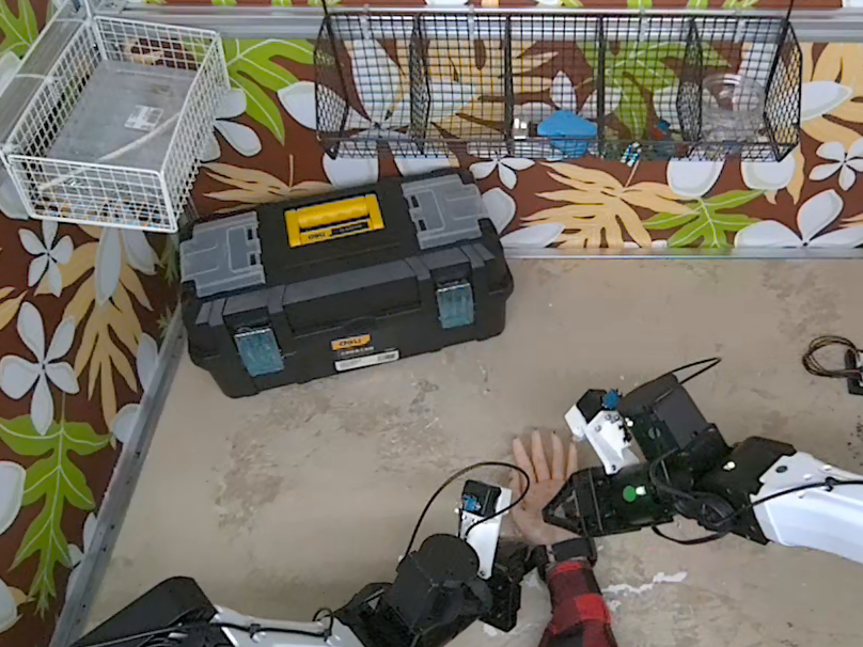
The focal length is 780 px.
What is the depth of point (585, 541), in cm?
88.3
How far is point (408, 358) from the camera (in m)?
1.096
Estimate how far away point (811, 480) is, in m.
0.603
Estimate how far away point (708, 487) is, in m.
0.657
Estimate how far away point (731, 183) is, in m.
1.170
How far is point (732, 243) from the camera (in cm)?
126.9
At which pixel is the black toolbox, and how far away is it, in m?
(311, 281), 0.966 m
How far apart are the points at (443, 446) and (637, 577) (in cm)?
29.4
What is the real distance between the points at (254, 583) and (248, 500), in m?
0.108
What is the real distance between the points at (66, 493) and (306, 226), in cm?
42.7
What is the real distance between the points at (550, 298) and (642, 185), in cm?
21.8
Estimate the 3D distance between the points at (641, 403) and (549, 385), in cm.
37.9
